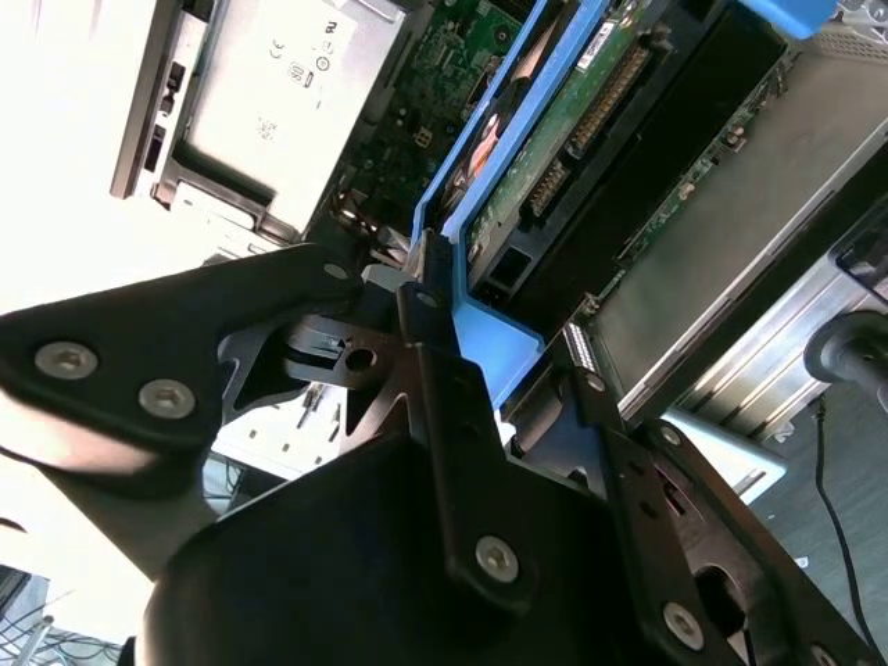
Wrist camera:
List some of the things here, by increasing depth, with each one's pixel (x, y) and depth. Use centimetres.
green circuit board: [464, 43]; 39.2 cm
green circuit board: [733, 138]; 41.1 cm

